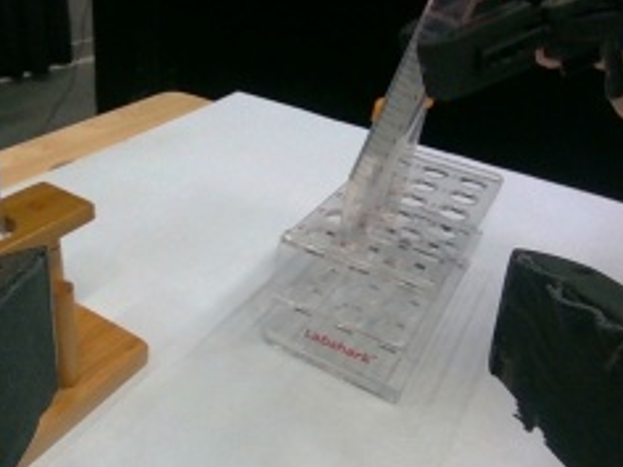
- pixel column 215, row 72 vs pixel column 355, row 346, which is further away
= pixel column 215, row 72
- how far between pixel column 386, row 320 and pixel column 421, row 30
Use centimeters. Number only.
= 13.0
- what is distance of pixel column 421, row 30 to the camera
Use centimeters. Number only.
= 22.5
- distance from camera to pixel column 392, row 344, in centimeters? Number only.
= 28.5
- Let me know the depth of pixel column 48, row 3. Use centimeters. Number only.
= 235.0
- what is distance of pixel column 413, row 312 to the camera
Use centimeters. Number only.
= 27.3
- How far back from the lens is pixel column 386, row 320, in centimeters? Number only.
= 28.1
